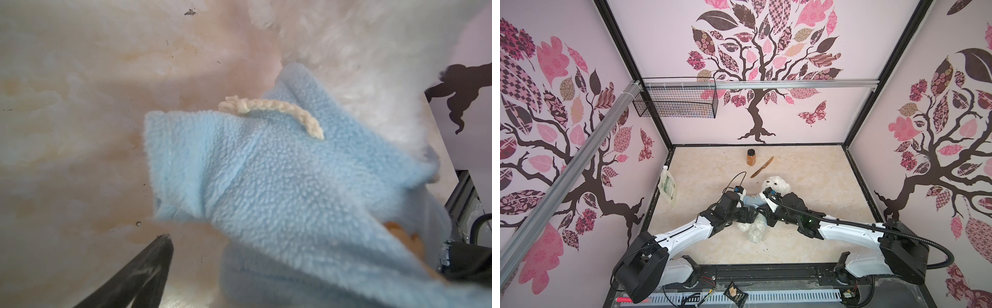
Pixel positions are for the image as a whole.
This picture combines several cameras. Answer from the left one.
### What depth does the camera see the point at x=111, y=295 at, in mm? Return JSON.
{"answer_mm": 57}

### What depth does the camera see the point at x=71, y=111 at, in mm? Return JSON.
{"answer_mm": 131}

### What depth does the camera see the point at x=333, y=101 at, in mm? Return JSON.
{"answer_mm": 75}

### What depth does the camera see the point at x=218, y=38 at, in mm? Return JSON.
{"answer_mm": 202}

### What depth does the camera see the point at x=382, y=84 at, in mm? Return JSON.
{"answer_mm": 81}

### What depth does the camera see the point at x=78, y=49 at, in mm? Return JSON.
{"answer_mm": 140}

